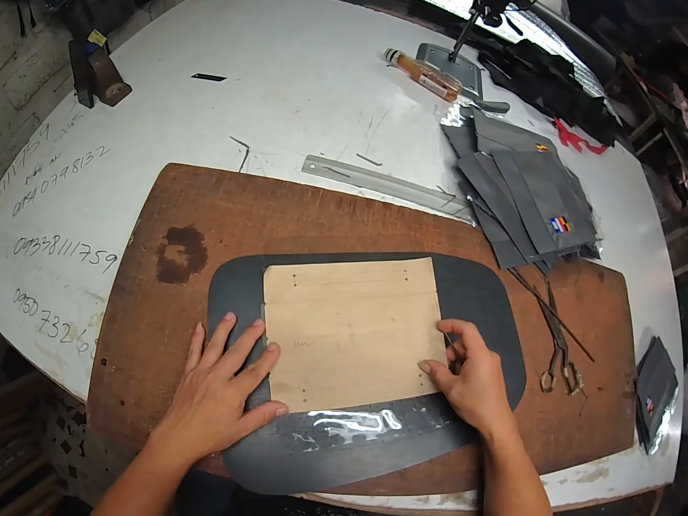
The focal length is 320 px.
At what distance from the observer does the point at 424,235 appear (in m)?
0.46

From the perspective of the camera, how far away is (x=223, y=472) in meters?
0.29

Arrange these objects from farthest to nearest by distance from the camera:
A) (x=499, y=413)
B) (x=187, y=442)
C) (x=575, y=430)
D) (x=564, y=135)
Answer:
(x=564, y=135)
(x=575, y=430)
(x=499, y=413)
(x=187, y=442)

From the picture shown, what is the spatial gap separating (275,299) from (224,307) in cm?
6.3

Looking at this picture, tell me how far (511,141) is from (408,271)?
15.39 inches

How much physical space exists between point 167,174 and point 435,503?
60.0 cm

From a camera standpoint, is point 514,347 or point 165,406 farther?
point 514,347

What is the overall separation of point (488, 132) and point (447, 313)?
394 mm

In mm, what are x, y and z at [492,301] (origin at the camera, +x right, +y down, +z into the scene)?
(217, 62, 436)

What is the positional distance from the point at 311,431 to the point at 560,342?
40.2 centimetres

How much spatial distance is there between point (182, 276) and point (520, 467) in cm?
47.4

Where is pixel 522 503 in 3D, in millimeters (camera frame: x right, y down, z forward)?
(212, 292, 257)

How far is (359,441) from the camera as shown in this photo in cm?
32.6

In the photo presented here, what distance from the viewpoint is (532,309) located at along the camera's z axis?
441 millimetres

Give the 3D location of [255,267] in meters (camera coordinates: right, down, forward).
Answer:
(-0.109, 0.011, 0.389)

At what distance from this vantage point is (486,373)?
309 mm

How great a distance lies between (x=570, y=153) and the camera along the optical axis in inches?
27.17

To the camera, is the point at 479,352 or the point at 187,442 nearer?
the point at 187,442

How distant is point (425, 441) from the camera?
0.34 m

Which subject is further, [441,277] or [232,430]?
[441,277]

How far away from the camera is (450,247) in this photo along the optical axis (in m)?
0.46

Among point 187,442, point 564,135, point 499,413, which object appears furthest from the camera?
point 564,135

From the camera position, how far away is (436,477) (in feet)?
1.05
